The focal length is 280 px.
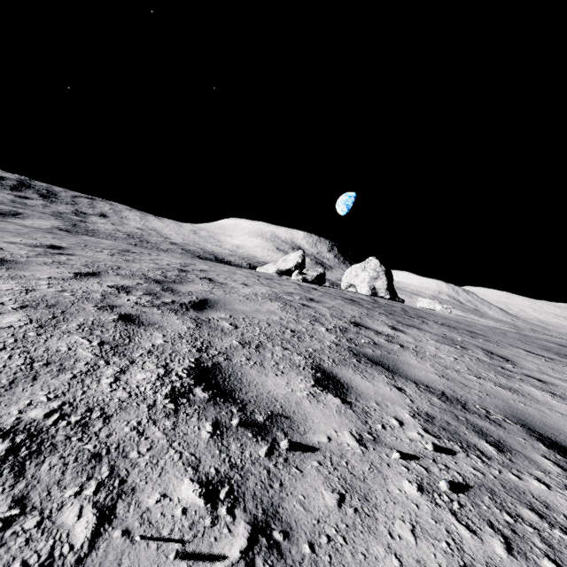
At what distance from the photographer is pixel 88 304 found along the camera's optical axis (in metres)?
2.94

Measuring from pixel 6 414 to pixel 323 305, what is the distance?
6278 mm

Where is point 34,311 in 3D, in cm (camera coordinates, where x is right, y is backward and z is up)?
(-215, -245, -24)

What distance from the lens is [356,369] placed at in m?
2.94

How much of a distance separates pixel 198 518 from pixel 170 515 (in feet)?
0.32

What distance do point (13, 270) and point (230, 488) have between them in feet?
13.6

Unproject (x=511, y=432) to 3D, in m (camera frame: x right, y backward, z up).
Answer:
(1.89, -2.34, -1.23)

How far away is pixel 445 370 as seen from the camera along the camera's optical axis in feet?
12.4

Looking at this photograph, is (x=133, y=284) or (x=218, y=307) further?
(x=133, y=284)

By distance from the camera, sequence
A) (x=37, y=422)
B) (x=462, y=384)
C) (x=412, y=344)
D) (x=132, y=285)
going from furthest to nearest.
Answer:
(x=412, y=344) → (x=132, y=285) → (x=462, y=384) → (x=37, y=422)

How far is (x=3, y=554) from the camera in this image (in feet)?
2.62

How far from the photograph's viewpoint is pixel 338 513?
117 centimetres

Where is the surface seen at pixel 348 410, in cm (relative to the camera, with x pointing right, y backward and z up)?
(47, -204, -91)

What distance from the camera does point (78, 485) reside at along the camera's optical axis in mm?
1038

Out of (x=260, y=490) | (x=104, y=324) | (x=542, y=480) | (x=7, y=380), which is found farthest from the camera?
(x=104, y=324)

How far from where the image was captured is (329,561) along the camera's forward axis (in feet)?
3.21

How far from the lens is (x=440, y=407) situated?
2492mm

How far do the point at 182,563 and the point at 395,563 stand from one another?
745 mm

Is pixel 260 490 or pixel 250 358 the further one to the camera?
pixel 250 358

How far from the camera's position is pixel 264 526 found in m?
1.05

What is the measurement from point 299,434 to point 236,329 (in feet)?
6.05

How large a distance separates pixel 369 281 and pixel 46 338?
36724 mm

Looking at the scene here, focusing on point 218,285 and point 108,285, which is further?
point 218,285
